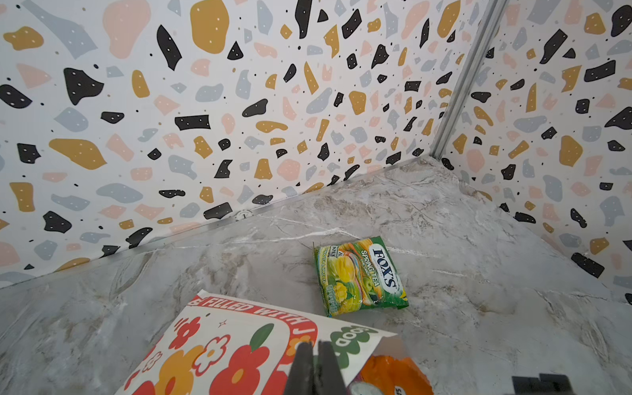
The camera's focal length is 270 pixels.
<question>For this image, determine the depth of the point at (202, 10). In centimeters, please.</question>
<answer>37 centimeters</answer>
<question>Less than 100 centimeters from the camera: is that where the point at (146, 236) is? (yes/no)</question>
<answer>yes</answer>
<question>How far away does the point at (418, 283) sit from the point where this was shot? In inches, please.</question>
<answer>19 inches</answer>
